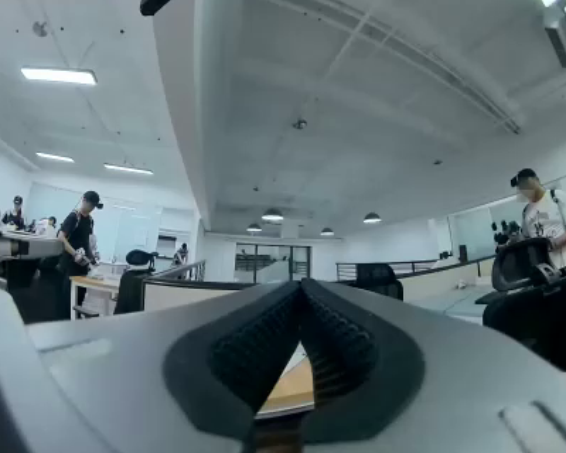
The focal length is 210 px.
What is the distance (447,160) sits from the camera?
440.5 centimetres

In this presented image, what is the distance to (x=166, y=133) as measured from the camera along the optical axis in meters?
4.234

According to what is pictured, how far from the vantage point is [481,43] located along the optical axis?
1.275 m

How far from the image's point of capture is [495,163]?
3.302 meters

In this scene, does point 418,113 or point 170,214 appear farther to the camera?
point 170,214

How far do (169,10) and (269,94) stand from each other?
2.545m

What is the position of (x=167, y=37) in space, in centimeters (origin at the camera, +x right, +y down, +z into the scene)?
(-59.1, -86.6, 71.8)

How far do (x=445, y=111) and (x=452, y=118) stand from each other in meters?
0.321

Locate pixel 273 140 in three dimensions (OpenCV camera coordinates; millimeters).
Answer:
(-208, -1730, 4121)

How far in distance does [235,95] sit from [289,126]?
117.4 centimetres

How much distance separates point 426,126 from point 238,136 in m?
3.770

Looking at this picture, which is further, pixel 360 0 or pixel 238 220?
pixel 238 220

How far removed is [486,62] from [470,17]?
838mm

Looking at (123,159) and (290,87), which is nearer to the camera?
(290,87)

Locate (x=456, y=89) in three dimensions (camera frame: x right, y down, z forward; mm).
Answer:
(2457, -1807, 2042)

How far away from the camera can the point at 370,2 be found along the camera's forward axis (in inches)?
46.84

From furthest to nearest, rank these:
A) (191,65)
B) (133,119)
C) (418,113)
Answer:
(133,119) → (418,113) → (191,65)

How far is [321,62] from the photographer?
2.211 metres

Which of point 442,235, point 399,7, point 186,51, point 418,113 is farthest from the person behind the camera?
point 442,235

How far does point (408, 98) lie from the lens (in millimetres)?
2644

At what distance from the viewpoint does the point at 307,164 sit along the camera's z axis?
5.038m

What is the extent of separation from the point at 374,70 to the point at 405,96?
82.4cm

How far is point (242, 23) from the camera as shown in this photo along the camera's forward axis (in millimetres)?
1700
